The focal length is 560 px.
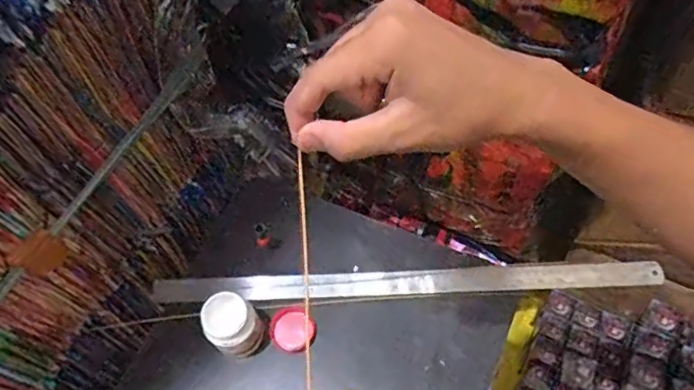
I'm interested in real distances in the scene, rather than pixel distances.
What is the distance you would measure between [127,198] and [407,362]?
1.332 feet

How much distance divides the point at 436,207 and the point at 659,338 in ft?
1.72

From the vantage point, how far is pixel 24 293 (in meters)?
0.63

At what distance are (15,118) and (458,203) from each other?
67.1cm

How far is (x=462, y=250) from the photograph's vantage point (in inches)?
43.78

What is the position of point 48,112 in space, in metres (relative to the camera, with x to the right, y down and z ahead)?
(-0.298, -0.082, 0.559)

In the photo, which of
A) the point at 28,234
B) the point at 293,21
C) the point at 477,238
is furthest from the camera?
the point at 477,238

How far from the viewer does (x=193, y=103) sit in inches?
30.86

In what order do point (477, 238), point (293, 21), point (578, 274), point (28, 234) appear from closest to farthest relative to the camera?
point (28, 234) → point (578, 274) → point (293, 21) → point (477, 238)

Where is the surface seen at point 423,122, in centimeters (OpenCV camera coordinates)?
(4.0, -3.8, 29.1)

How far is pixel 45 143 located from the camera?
571mm

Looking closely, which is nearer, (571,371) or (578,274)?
(578,274)

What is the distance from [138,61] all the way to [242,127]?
0.770 feet

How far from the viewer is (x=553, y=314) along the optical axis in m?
1.26

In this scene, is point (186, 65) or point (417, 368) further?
point (186, 65)

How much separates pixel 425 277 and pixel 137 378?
36.2cm

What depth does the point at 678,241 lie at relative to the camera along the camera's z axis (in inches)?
13.47

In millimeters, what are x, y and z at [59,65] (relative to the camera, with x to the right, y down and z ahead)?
(-282, -127, 550)

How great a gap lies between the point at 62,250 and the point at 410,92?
53.0 cm

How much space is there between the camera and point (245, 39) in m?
0.91

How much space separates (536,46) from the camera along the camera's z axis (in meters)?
0.59

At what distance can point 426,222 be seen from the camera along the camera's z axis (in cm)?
111.3

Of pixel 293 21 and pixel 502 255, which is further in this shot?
pixel 502 255
